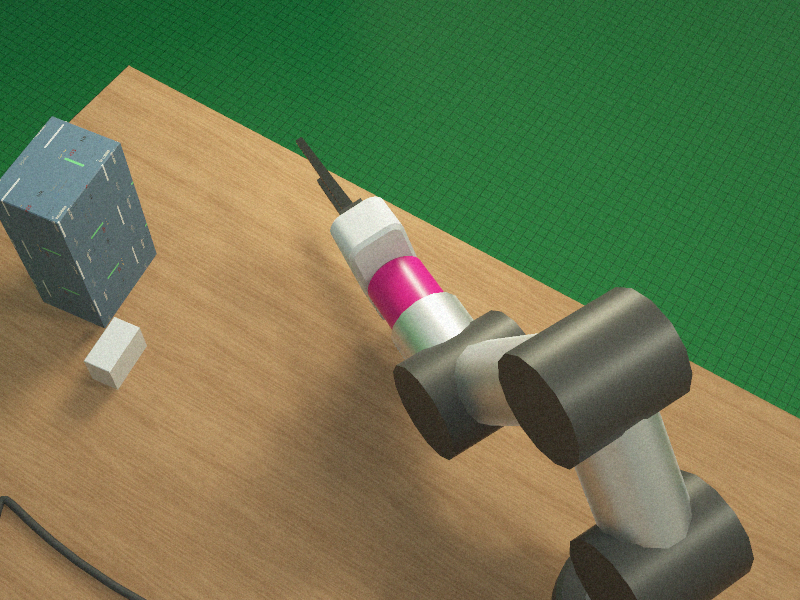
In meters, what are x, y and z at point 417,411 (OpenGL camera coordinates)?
(0.013, -0.085, -0.807)

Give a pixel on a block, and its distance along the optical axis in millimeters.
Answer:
[115, 353], 908 millimeters

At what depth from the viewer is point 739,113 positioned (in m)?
2.060

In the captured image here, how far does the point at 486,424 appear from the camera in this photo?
2.548ft

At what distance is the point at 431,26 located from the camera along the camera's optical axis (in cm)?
216.9

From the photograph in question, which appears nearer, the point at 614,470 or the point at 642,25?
the point at 614,470

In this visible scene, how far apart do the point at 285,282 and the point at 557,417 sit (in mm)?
422

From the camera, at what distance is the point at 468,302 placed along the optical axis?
98.0 centimetres

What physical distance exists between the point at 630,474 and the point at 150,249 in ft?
1.724

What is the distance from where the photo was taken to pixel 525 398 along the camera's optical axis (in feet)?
2.157

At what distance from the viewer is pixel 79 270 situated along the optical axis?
0.876 meters

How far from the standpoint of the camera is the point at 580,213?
1929 millimetres

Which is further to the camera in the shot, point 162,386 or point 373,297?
point 162,386

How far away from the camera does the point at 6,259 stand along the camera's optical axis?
99.7 centimetres

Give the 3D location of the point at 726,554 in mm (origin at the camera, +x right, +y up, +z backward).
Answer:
(211, -164, -679)

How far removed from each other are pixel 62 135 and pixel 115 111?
239 mm

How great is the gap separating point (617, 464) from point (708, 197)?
1.404m

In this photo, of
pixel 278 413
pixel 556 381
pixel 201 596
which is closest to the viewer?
pixel 556 381
